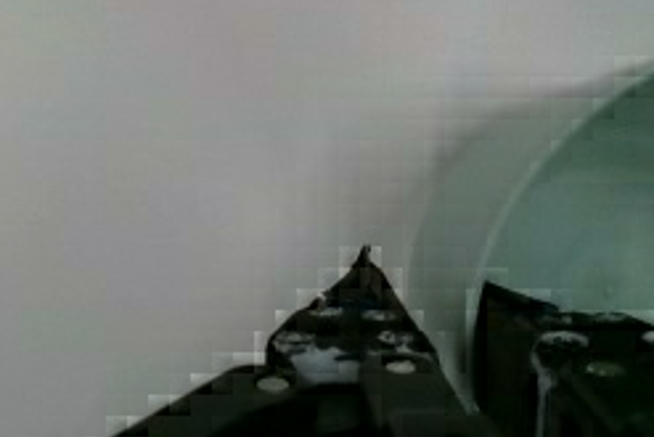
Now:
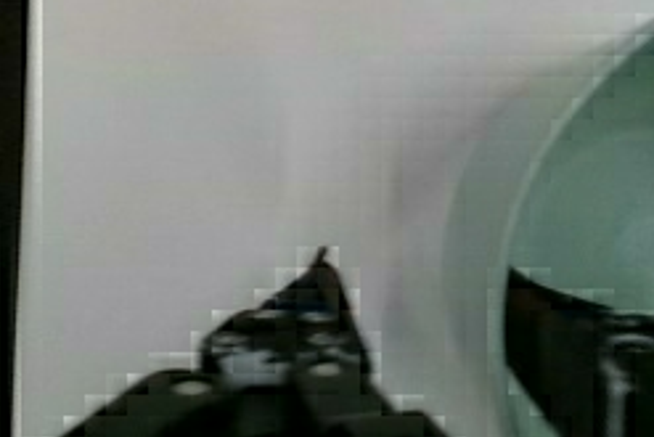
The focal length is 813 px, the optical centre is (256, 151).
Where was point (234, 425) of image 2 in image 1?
on the gripper
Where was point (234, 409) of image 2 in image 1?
on the gripper
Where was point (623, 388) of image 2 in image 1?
on the gripper
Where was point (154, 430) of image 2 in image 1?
on the gripper
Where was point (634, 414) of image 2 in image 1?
on the gripper
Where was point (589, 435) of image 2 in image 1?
on the gripper
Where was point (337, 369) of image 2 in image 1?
on the gripper
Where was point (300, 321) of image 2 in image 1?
on the gripper
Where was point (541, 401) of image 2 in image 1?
on the gripper
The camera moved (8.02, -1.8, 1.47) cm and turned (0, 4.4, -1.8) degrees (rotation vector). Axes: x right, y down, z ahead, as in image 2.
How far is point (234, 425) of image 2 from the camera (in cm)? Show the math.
Same point in image 1: it moves with the camera, so can't triangulate
Estimated depth ≈ 10.7 cm
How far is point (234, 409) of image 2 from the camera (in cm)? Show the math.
Same point in image 1: it moves with the camera, so can't triangulate
Estimated depth ≈ 10.9 cm
